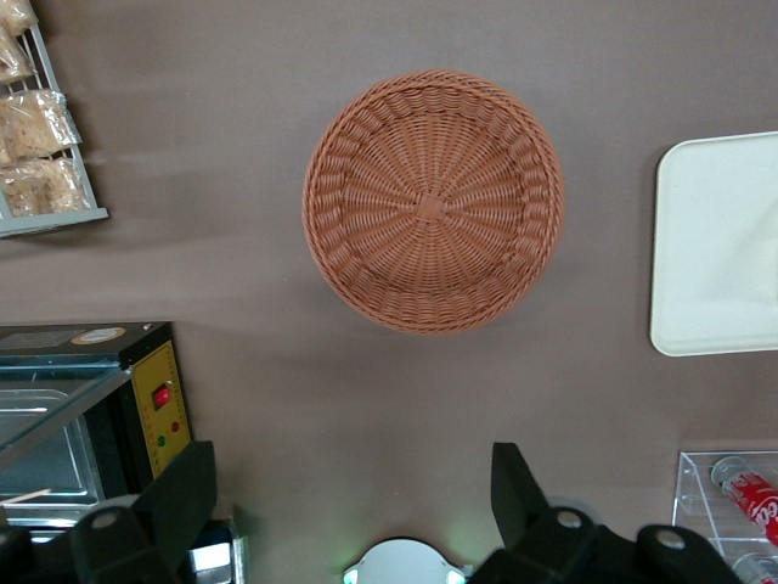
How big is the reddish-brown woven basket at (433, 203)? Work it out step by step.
Actual size ≈ 29.3 cm
Opposite edges: (366, 315), (501, 89)
Apparent size = √((501 - 366)² + (315 - 89)²) = 263 px
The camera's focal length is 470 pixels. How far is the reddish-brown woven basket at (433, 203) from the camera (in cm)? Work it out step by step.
Depth = focal length × actual size / apparent size = 470 × 29.3 / 263 = 52.4 cm
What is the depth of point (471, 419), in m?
0.657
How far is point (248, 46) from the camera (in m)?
0.549
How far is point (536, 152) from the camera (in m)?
0.511
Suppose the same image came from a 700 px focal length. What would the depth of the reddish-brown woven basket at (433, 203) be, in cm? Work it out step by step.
Depth = focal length × actual size / apparent size = 700 × 29.3 / 263 = 78.0 cm
